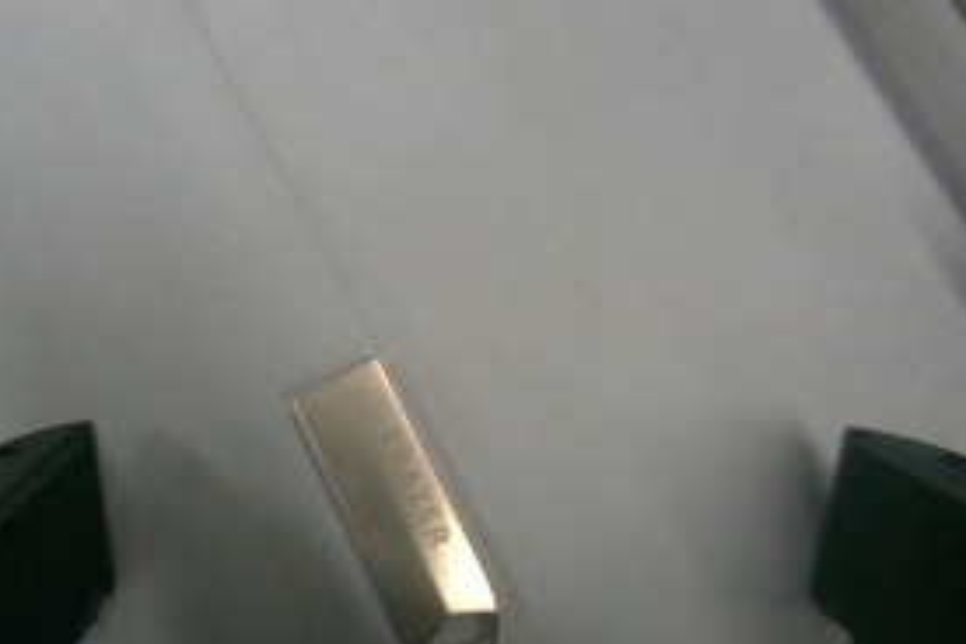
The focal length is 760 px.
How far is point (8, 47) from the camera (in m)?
0.103
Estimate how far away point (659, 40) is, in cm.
10.3
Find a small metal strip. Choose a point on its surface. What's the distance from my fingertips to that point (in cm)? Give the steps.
Where the fingertips would meet: pixel (450, 463), depth ~ 11.2 cm
Small metal strip: pixel (404, 519), depth ~ 9.6 cm
Forward = object depth - fingertip depth = 9.6 - 11.2 = -1.6 cm
Right of the fingertips ~ -0.7 cm
Down from the fingertips ~ 0.6 cm
Distance = sqrt(forward**2 + right**2 + down**2) = sqrt((-1.6)**2 + (-0.7)**2 + 0.6**2) = 1.8 cm
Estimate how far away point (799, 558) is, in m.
0.098
